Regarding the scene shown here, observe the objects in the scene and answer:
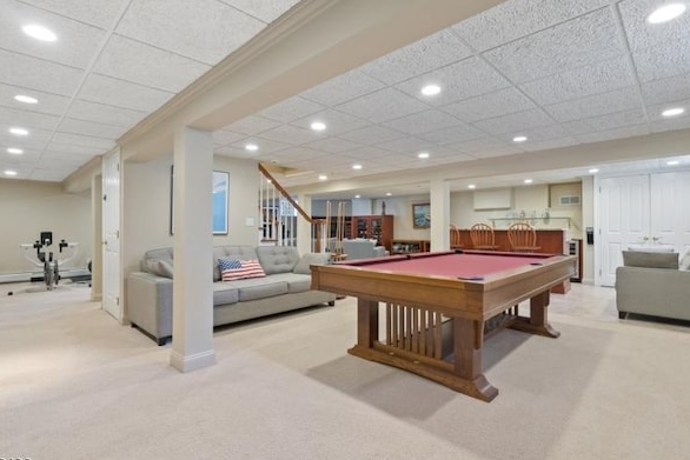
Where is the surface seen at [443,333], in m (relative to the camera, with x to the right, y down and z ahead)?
(0.99, 1.04, 3.64)

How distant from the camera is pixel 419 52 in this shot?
2259mm

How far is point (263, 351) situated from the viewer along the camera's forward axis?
10.9 ft

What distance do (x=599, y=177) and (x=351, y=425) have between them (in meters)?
7.50

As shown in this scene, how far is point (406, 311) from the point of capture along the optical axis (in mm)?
3242

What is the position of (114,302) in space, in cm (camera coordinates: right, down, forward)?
(-292, 92, 459)

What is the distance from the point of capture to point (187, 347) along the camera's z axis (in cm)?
290

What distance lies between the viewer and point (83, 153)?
5074 millimetres

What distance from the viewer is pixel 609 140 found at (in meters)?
4.52

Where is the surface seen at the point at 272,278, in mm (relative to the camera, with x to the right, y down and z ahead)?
(-949, 630, 4744)

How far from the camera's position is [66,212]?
8502 millimetres

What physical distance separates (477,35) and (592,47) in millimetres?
768

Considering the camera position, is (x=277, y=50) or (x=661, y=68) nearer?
(x=277, y=50)

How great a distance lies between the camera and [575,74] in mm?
2575

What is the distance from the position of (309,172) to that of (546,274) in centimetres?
524

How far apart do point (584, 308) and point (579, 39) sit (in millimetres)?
4235

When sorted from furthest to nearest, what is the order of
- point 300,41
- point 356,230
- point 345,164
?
point 356,230 → point 345,164 → point 300,41

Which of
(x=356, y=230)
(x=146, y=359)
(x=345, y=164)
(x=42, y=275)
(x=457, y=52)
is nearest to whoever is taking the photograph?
(x=457, y=52)

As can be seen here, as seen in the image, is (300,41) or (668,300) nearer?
(300,41)

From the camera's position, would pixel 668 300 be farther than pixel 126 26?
Yes

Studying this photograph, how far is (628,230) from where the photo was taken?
6.93 m

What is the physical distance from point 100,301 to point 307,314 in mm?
3508

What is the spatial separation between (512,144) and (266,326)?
12.6 ft
